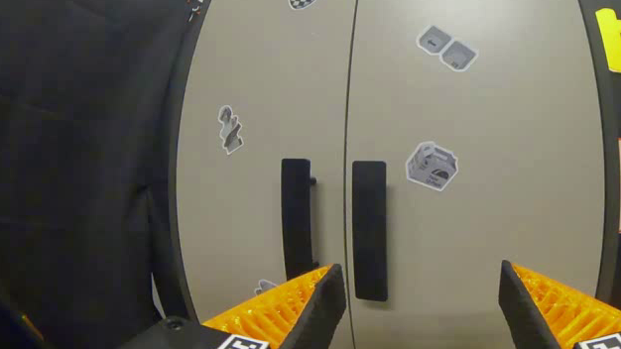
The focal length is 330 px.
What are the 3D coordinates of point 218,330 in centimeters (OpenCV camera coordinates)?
(-3.6, 5.8, 9.3)

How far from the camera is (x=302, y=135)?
325 millimetres

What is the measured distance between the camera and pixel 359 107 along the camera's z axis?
0.978 ft

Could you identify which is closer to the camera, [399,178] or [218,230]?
[399,178]

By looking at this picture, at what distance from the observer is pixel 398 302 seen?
0.28 metres

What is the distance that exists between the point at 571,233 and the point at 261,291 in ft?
1.08

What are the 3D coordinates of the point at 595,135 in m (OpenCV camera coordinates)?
(0.239, -0.032, 0.192)

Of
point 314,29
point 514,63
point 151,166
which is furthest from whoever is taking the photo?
point 151,166

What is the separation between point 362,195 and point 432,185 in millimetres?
63

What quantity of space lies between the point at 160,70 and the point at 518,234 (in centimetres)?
165.3

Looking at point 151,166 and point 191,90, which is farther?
point 151,166

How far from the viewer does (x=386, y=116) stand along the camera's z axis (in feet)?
0.94

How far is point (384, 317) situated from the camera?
287mm

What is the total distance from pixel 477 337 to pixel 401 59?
31.9cm

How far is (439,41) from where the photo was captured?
0.26 metres

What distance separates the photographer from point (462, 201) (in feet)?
0.83

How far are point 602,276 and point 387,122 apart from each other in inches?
10.50

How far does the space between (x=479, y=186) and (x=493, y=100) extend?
0.292 feet

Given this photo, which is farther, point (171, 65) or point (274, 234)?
point (171, 65)

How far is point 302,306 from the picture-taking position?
0.12m

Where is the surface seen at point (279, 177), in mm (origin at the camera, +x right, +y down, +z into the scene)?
(-33, 5, 337)

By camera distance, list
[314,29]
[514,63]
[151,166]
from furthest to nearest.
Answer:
1. [151,166]
2. [314,29]
3. [514,63]

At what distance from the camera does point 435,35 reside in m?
0.26
